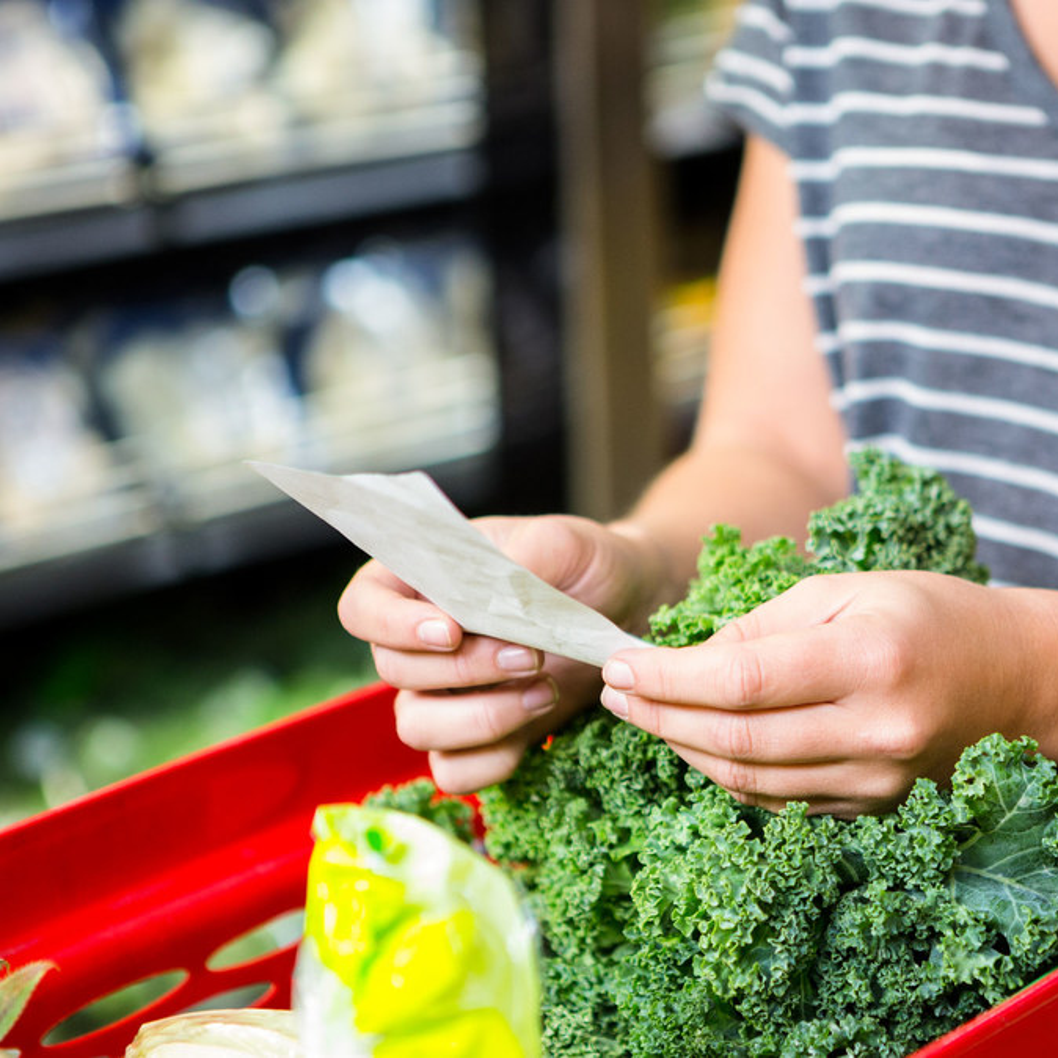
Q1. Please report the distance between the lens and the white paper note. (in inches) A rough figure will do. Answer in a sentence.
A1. The camera is separated from the white paper note by 28 inches.

